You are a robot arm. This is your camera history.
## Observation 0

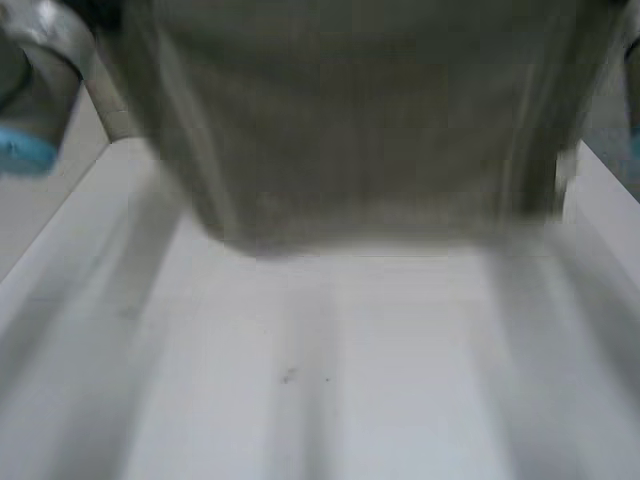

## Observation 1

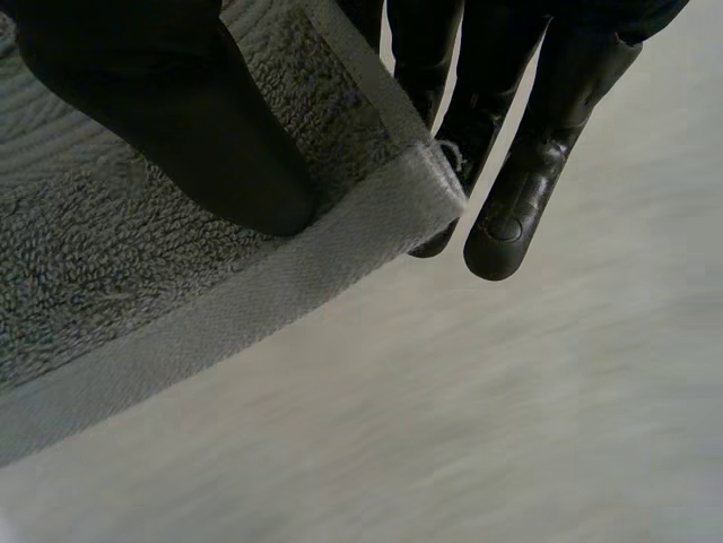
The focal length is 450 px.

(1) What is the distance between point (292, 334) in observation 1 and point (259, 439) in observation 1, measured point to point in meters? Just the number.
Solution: 0.090
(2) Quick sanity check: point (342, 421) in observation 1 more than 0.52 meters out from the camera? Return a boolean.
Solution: False
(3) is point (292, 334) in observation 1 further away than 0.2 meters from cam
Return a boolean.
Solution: True
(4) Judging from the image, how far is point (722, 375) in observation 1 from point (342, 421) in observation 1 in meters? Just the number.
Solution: 0.328
